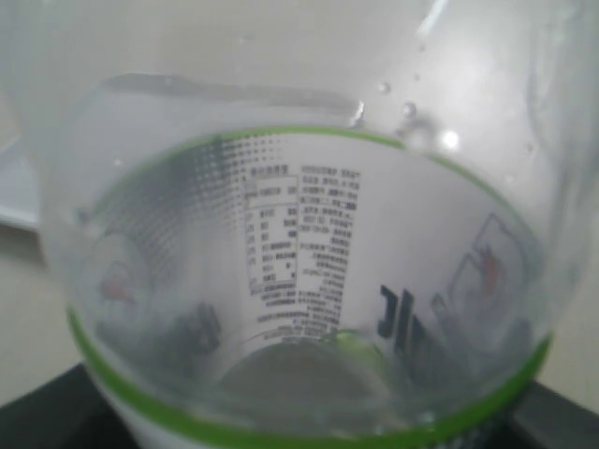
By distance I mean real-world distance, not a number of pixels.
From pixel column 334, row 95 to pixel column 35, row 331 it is 263 mm.
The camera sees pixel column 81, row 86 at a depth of 441 mm.
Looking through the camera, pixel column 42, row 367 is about 230 mm away.
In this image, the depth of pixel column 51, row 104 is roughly 424 mm.
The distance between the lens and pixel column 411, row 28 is 441 mm.
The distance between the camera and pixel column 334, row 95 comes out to 375 mm.
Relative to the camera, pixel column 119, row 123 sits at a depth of 386 mm.
